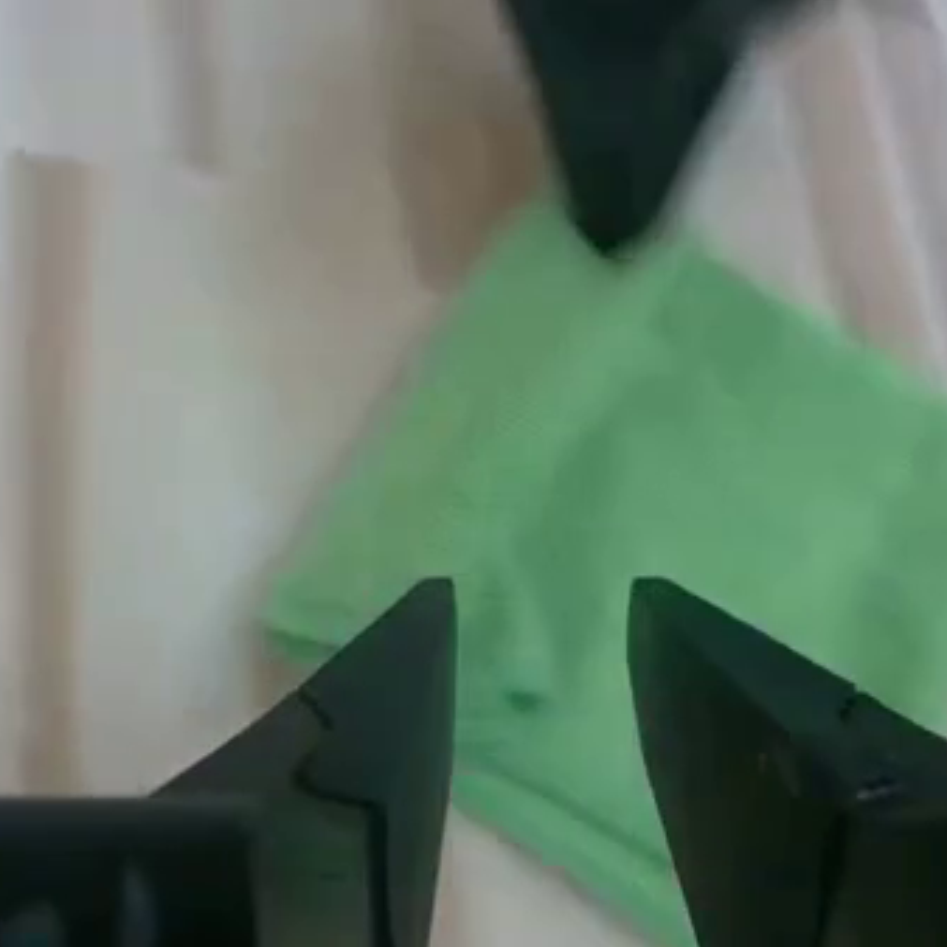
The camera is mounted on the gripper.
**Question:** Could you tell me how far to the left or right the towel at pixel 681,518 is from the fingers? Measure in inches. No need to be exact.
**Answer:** Right: 2 in

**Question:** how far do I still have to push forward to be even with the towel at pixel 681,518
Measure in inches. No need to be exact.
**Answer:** 4 in

